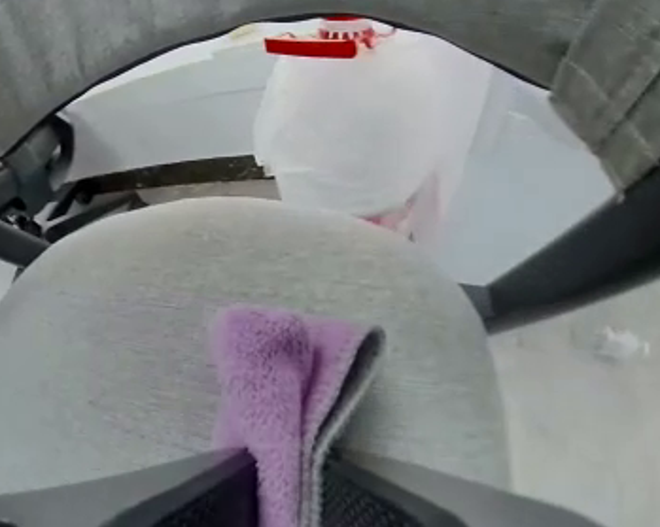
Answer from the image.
the camera and point [176, 490] less than 5 inches apart? Yes
What's the depth to the cloth near [284, 458], in inches? Reply in plain English. About 3 inches.
What is the depth value of point [224, 161], in inches? Reply in plain English. It's roughly 33 inches from the lens.
How far does the cloth near [284, 458] sit from point [53, 261], in inches? Reply in plain English. I get 10 inches.
Can you tell how far the seat near [114, 344] is from the camera, in inches? Reply in plain English. Depth: 5 inches.
Point [169, 68] closer than 51 inches to the lens? Yes
